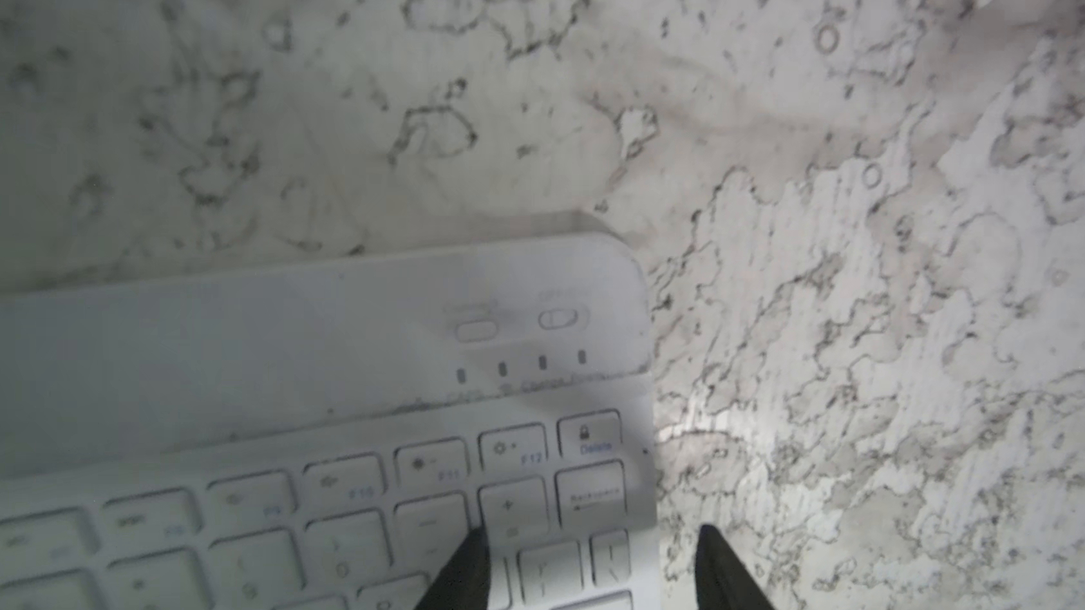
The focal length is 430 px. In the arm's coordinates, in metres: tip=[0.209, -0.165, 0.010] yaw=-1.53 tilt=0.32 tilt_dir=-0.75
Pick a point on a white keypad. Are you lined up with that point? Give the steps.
White keypad: at (514, 504)
Going straight down, the gripper lands at: (584, 538)
Offset right in the image ~ -0.016 m
Offset up in the image ~ 0.012 m
Image right, in the arm's axes = (cos(yaw), sin(yaw)) = (cos(-1.53), sin(-1.53)) = (0.041, -0.999)
Image up, in the arm's axes = (-sin(yaw), cos(yaw)) = (0.999, 0.041)
Move = offset right * image right + offset up * image up = -0.016 * (0.041, -0.999) + 0.012 * (0.999, 0.041) = (0.011, 0.016) m
Target = tip + move = (0.209, -0.165) + (0.011, 0.016) = (0.220, -0.149) m
Length of the move = sqrt(0.011**2 + 0.016**2) = 0.019 m
Lined up (within 0.02 m)? 0.019 < 0.02, so yes
